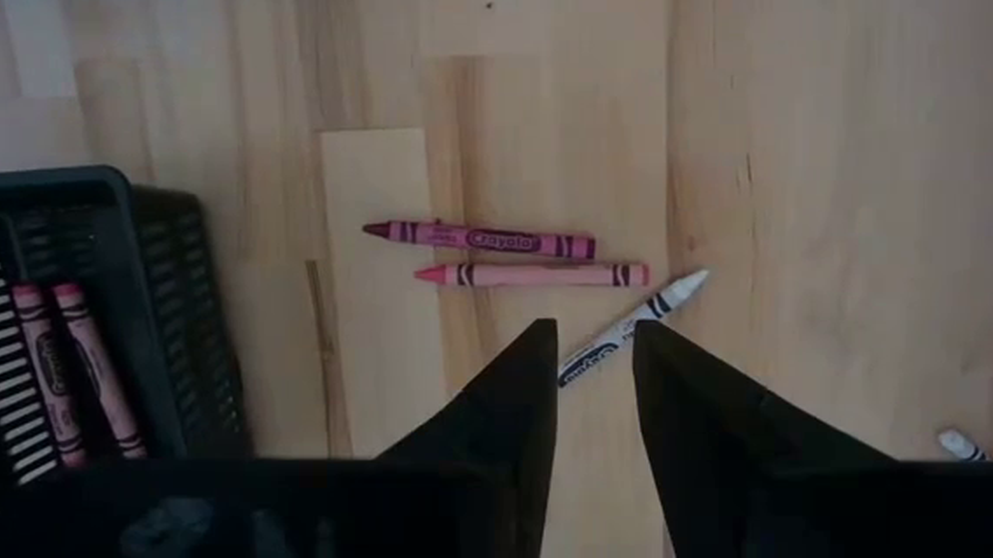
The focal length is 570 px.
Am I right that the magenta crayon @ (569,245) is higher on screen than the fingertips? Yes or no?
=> yes
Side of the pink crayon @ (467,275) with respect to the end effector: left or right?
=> left
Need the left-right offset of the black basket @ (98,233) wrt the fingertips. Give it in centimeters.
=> 19.9 to the left
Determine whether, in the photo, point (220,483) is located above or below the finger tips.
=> below
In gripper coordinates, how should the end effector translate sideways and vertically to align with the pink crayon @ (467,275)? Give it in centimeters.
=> 4.5 to the left and 3.1 down
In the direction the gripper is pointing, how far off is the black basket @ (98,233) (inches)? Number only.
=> 4.8
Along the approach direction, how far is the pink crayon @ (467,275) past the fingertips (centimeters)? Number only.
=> 11.0
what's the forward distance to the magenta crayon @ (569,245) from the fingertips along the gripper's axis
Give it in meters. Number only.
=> 0.110
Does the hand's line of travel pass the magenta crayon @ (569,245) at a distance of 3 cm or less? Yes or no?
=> yes
